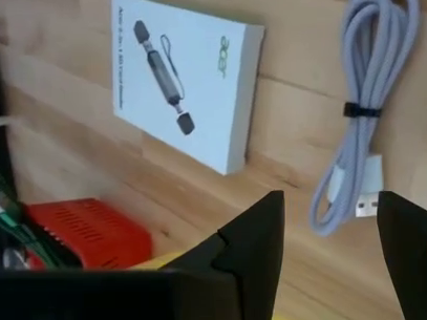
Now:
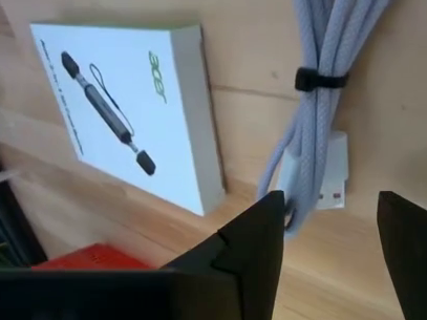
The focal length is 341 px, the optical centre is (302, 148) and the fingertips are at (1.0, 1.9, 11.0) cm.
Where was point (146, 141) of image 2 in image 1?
[193, 105]
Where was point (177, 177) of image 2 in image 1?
[211, 139]
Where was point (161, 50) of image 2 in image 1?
[233, 37]
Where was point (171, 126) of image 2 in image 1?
[221, 97]
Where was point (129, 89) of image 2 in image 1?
[192, 61]
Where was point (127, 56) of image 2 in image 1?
[201, 35]
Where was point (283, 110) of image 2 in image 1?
[314, 102]
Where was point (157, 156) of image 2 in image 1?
[199, 120]
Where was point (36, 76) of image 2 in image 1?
[89, 35]
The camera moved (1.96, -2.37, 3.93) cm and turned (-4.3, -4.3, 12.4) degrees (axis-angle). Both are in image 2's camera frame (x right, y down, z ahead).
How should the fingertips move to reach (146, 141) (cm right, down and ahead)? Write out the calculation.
Match in image 1: (193, 105)
Lens distortion: small
Corrected for the turn = (193, 105) rotated by (4.3, 4.3, -12.4) degrees = (210, 102)
Disparity in x = 210 − 146 = 64 px
Pixels from centre = 210 − 302 = -92 px
Depth = (focal length × move right − pixels from centre × move ahead) ÷ disparity = (341 × 1.96 − (-92) × 3.93) ÷ 64 = (668.36 − (-361.56)) ÷ 64 = 1029.92 ÷ 64 = 16.1 cm
Right of the camera = (x − centre x) × depth ÷ focal length = (146 − 302) × 16.1 ÷ 341 = -7.4 cm
Down from the camera = (y − centre y) × depth ÷ focal length = (141 − 148) × 16.1 ÷ 341 = -0.3 cm
From the fingertips = (right, down, depth) − fingertips = (-7.4, -0.3, 16.1) − (1.0, 1.9, 11.0) = (-8.4, -2.2, 5.1) cm
If I closed now, would that point be between the fingertips? no
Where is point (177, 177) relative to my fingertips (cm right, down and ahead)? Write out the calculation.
Match in image 1: (211, 139)
Lens distortion: small
Corrected for the turn = (211, 139) rotated by (4.3, 4.3, -12.4) degrees = (235, 131)
Disparity in x = 235 − 177 = 58 px
Pixels from centre = 235 − 302 = -67 px
Depth = (focal length × move right − pixels from centre × move ahead) ÷ disparity = (341 × 1.96 − (-67) × 3.93) ÷ 58 = (668.36 − (-263.31)) ÷ 58 = 931.67 ÷ 58 = 16.1 cm
Right of the camera = (x − centre x) × depth ÷ focal length = (177 − 302) × 16.1 ÷ 341 = -5.9 cm
Down from the camera = (y − centre y) × depth ÷ focal length = (177 − 148) × 16.1 ÷ 341 = 1.4 cm
From the fingertips = (right, down, depth) − fingertips = (-5.9, 1.4, 16.1) − (1.0, 1.9, 11.0) = (-6.9, -0.5, 5.1) cm
If I closed now, would that point be between the fingertips? no
